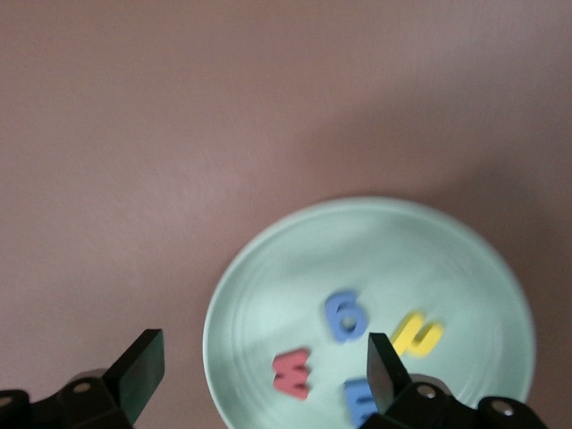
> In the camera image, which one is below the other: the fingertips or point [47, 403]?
Point [47, 403].
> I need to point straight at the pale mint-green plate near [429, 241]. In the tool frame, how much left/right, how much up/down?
Right 0.097 m, then up 0.043 m.
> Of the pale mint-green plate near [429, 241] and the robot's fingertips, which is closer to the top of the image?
The pale mint-green plate near [429, 241].
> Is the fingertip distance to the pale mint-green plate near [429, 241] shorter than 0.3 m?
Yep.
